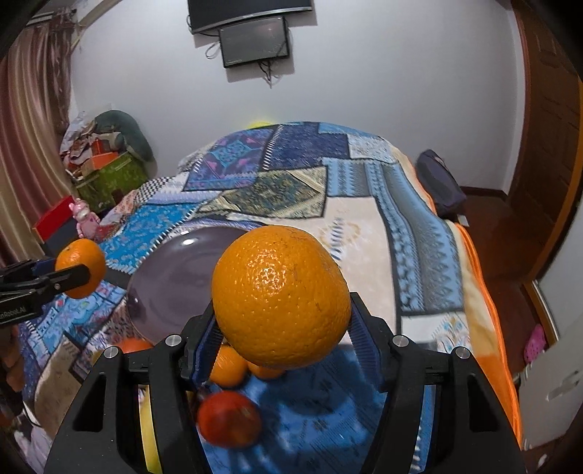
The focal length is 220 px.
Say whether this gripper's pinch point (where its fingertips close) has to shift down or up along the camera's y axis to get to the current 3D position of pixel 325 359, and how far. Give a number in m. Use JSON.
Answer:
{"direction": "down", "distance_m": 0.066}

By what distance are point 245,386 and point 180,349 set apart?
0.421 feet

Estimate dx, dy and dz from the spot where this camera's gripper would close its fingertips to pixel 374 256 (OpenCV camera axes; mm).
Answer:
(98, -21, 107)

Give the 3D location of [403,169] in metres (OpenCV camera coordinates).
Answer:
(0.282, -0.174, 0.463)

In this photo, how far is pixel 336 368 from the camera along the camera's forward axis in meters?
0.169

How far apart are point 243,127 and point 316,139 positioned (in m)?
0.936

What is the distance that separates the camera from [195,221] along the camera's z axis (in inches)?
14.55

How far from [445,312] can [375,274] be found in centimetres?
8.8

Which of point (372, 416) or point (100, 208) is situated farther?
point (100, 208)

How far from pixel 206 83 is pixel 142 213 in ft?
3.642

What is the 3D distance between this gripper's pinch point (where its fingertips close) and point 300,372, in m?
0.087

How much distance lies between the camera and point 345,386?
15.6 centimetres

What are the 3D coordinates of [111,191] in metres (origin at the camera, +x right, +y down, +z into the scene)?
(-1.147, -0.335, 1.130)

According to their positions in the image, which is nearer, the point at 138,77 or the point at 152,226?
the point at 152,226

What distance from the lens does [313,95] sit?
1.135m

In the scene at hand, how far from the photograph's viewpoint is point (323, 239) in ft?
0.929

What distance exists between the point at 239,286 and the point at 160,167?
1794 mm

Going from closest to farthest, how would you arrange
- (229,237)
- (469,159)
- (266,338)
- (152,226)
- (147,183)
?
(266,338) → (229,237) → (152,226) → (147,183) → (469,159)

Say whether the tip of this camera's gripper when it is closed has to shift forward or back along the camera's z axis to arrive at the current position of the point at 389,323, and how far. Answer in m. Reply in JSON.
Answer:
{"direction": "forward", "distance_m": 0.057}

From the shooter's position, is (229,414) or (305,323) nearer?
(305,323)

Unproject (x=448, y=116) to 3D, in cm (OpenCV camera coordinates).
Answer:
(111.9, -86.2, 105.3)

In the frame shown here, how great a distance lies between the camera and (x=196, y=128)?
1.301 m

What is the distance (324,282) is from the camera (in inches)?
3.48

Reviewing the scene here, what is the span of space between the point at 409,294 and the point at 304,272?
0.170 meters

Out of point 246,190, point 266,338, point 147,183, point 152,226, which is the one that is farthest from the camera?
point 147,183

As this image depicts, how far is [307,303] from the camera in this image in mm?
82

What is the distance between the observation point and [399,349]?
0.066 m
